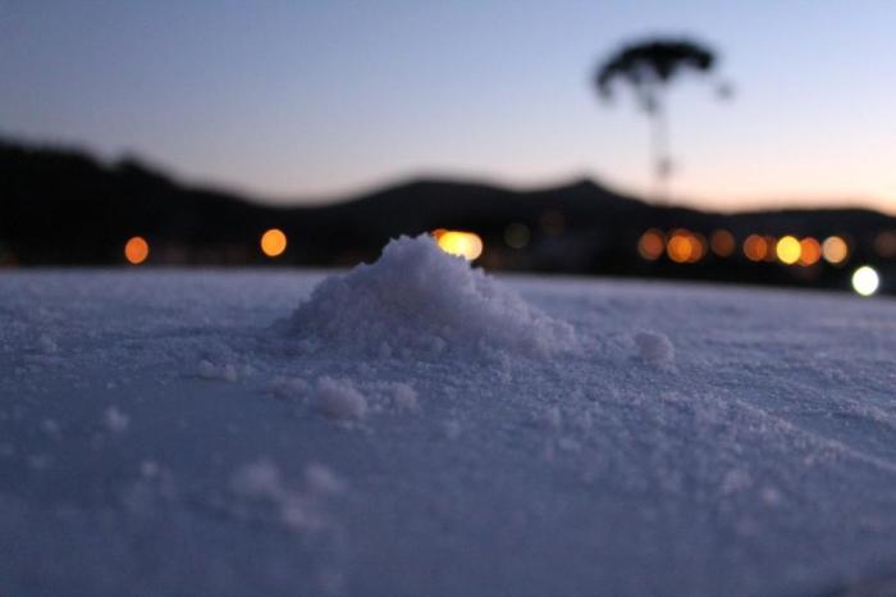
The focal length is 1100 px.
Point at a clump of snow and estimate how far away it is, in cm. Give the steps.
Location: (424, 309)
Edge pixels: (306, 301), (572, 329)
Size in pixels = √((572 - 306)² + (329 - 301)²) = 267 px
Physical size ≈ 7.0 cm
Depth = focal length × physical size / size in pixels = 1100 × 7.0 / 267 = 28.8 cm
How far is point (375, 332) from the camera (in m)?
0.280
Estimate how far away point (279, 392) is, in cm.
24.3
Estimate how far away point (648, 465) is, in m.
0.226
